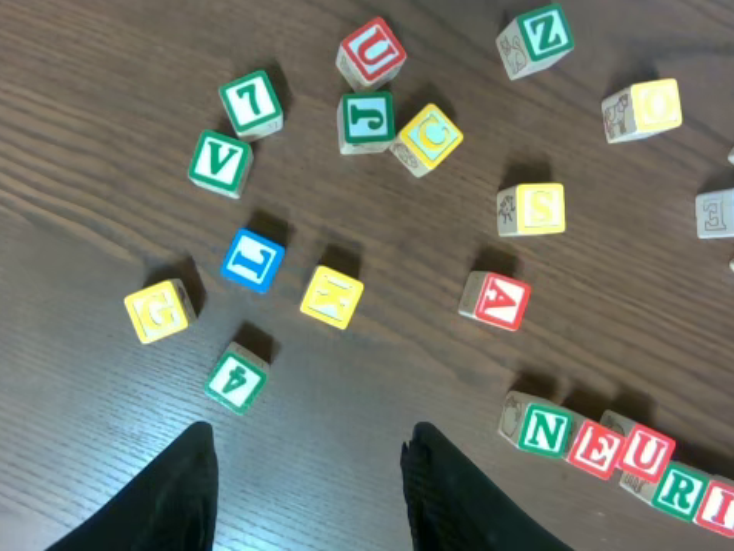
Q1. After a horizontal flip of the picture, would the yellow cube at column 336, row 290 sit further to the left or right than the red-faced cube at column 599, row 444?
A1. right

Q2. If the red-faced cube at column 599, row 444 were pushed straight toward the yellow cube at column 336, row 290, which way would it move from the camera's view, left or right?
A2. left

